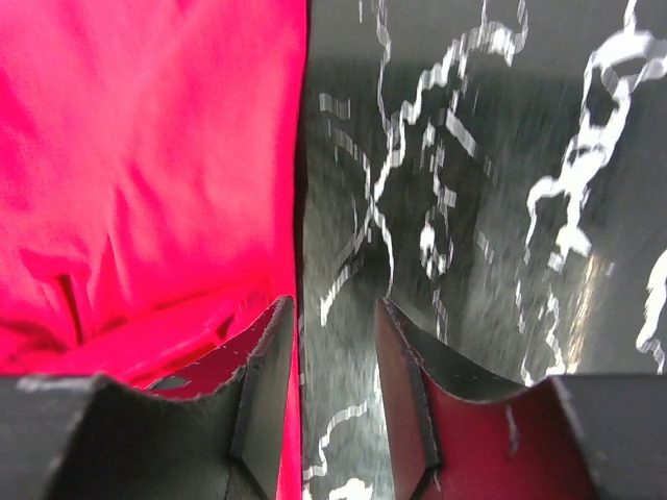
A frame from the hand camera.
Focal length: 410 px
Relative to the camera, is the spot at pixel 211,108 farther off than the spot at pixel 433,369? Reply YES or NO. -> YES.
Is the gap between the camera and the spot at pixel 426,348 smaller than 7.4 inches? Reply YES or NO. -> YES.
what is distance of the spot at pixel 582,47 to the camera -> Approximately 5.9 inches.
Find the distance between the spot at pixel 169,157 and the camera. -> Approximately 6.8 inches.
